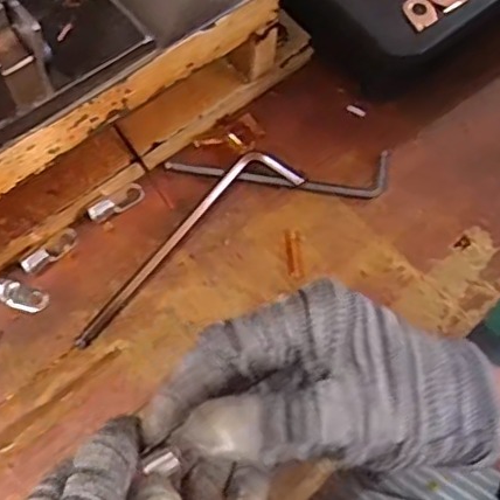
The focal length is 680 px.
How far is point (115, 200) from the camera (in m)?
0.36
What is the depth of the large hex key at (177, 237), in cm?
34.9
